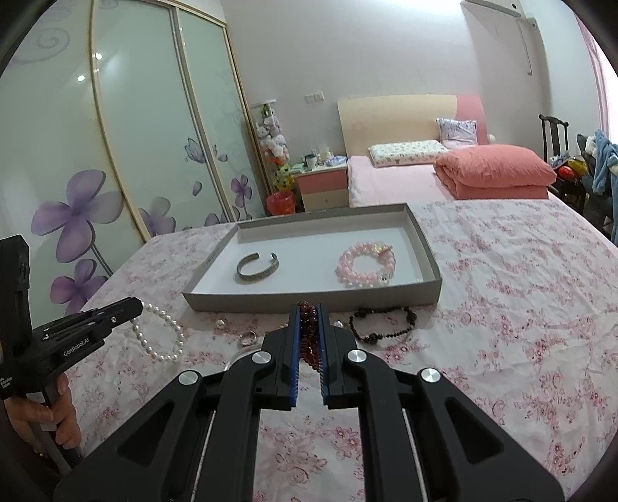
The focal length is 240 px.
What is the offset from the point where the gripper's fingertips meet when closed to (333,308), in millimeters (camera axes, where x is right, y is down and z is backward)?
(26, 27, -127)

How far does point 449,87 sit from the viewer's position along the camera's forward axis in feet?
5.220

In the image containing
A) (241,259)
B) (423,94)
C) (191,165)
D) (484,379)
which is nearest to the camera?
(484,379)

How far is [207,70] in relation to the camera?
1.402 meters

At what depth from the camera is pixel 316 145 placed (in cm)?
218.2

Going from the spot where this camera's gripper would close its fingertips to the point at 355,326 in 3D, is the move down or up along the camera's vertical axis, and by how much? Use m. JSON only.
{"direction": "down", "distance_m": 0.043}

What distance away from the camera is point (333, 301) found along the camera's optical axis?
0.249 meters

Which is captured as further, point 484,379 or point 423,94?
point 423,94

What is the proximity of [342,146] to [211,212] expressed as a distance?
138.8cm

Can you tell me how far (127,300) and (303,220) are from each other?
12.69 inches

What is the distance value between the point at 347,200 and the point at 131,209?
5.594 ft

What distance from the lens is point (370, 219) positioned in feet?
1.321

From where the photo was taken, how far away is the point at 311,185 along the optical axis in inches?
81.14

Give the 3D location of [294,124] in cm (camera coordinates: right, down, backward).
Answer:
(-13.8, -123.3, -210.0)

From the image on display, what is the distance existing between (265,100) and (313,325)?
2.456m

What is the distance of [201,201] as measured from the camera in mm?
1454

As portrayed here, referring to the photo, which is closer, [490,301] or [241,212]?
[490,301]

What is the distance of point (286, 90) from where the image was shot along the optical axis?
1917 mm

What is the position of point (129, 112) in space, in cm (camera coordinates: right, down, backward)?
(-92.1, -71.3, -80.5)

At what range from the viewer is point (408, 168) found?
1604mm

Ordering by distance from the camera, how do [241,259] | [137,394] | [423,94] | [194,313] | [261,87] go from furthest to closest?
1. [261,87]
2. [423,94]
3. [241,259]
4. [194,313]
5. [137,394]

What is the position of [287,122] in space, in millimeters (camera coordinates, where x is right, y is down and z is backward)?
(-203, -1252, -2096)

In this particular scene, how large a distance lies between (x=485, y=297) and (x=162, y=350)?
0.404 metres

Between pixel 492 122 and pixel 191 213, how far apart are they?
9.388ft

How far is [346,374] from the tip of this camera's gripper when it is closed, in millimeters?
60

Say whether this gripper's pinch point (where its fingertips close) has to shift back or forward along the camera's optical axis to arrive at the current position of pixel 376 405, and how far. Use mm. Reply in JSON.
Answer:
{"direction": "back", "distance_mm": 78}

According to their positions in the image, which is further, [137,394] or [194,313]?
[194,313]
